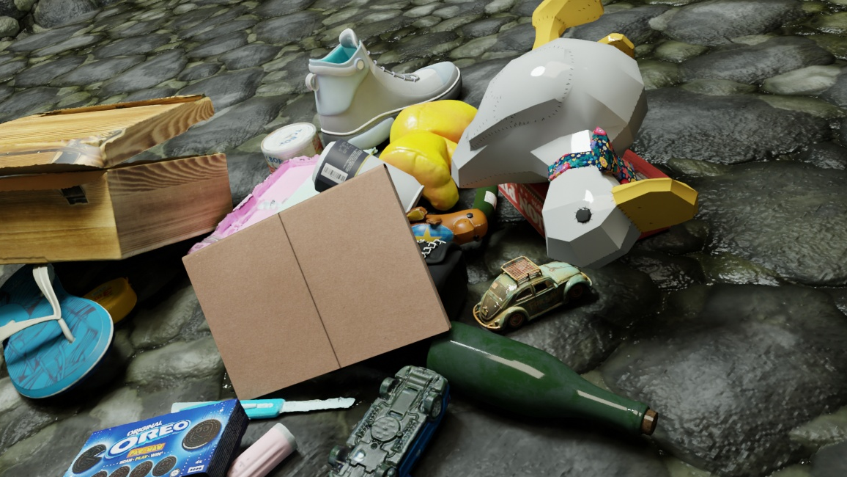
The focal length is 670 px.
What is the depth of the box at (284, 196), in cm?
82.5
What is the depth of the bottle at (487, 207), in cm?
74.6
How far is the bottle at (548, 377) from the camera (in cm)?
51.4
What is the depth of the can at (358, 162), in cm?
74.7
